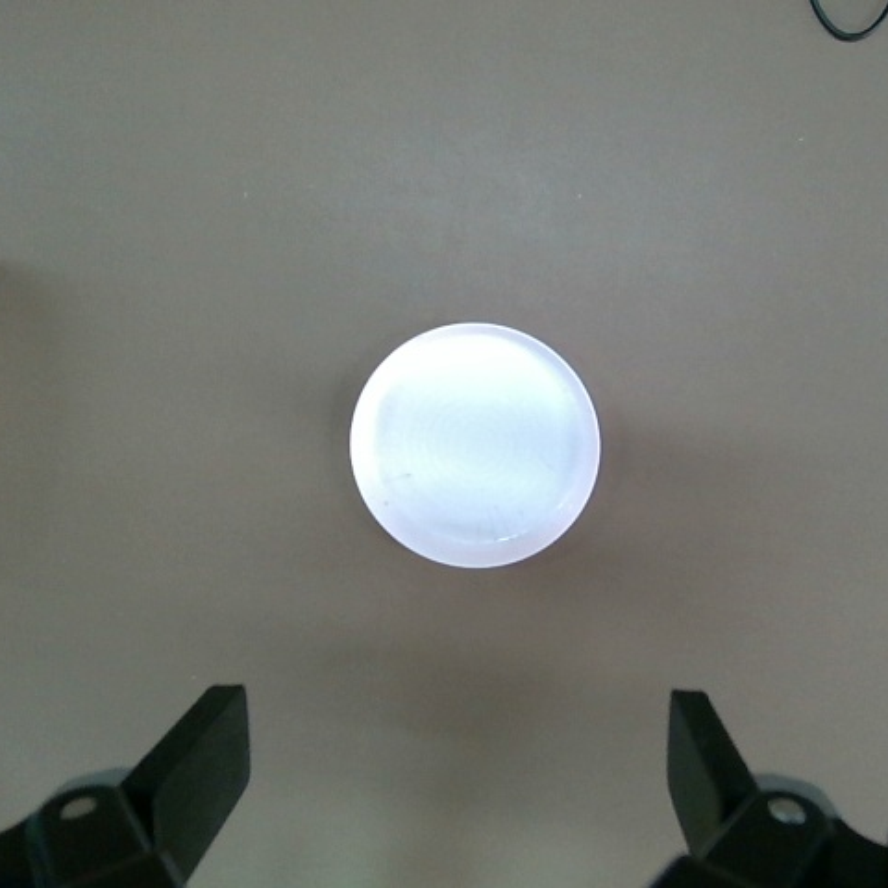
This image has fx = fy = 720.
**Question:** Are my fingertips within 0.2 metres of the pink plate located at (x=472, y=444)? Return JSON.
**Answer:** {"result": false}

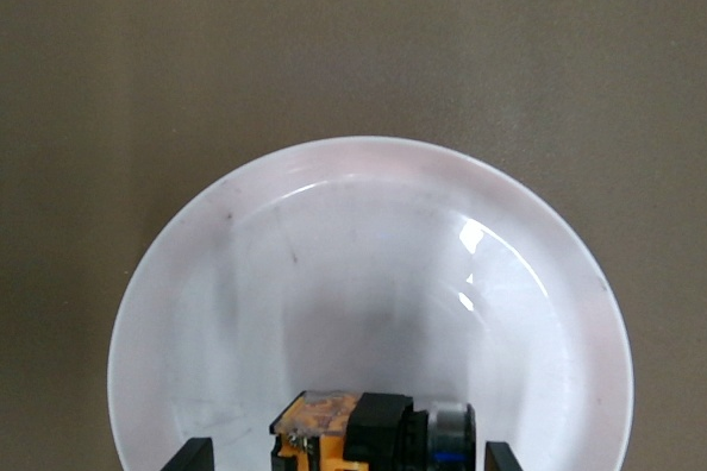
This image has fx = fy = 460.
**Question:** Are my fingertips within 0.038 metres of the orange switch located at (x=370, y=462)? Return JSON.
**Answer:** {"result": true}

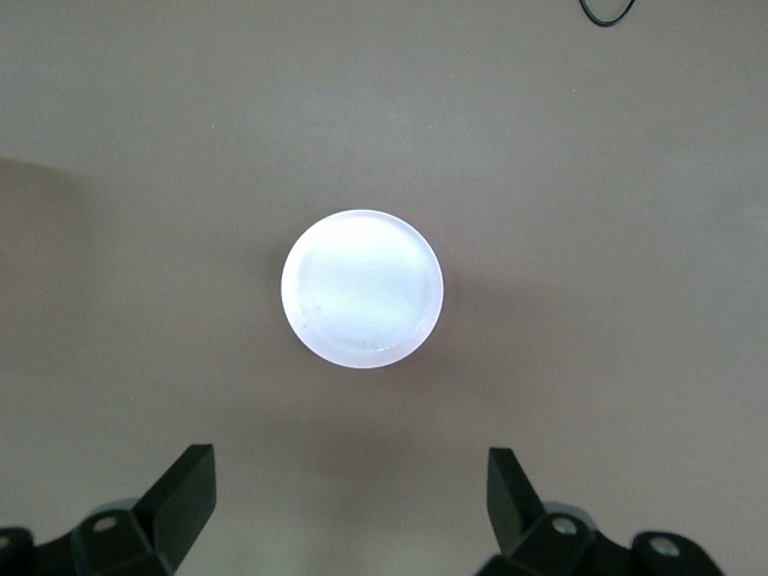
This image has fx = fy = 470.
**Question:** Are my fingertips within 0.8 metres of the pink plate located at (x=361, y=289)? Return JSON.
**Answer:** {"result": true}

